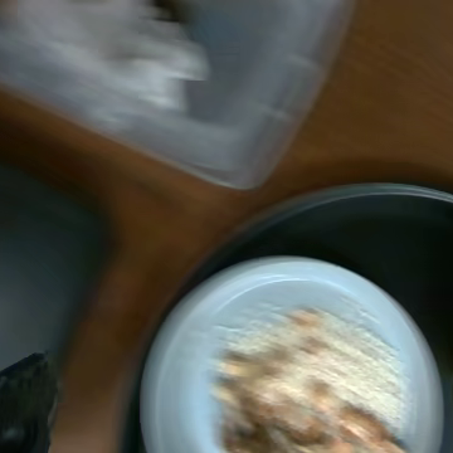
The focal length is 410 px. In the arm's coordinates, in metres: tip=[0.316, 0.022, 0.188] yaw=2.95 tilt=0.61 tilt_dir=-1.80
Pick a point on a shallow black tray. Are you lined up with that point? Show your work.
Shallow black tray: pixel (442, 249)
Spot straight below the gripper: (251, 319)
Gap right in the image ≈ 0.141 m
Gap up in the image ≈ 0.051 m
Image right, in the arm's axes = (cos(yaw), sin(yaw)) = (cos(2.95), sin(2.95)) = (-0.982, 0.190)
Image up, in the arm's axes = (-sin(yaw), cos(yaw)) = (-0.190, -0.982)
Move = gap right × image right + gap up × image up = 0.141 × (-0.982, 0.190) + 0.051 × (-0.190, -0.982) = (-0.148, -0.023) m
Goal = tip + move = (0.316, 0.022) + (-0.148, -0.023) = (0.168, -0.001) m
Distance to move = √((-0.148)² + (-0.023)²) = 0.150 m
Lined up (within 0.02 m)? 0.150 ≥ 0.02, so no
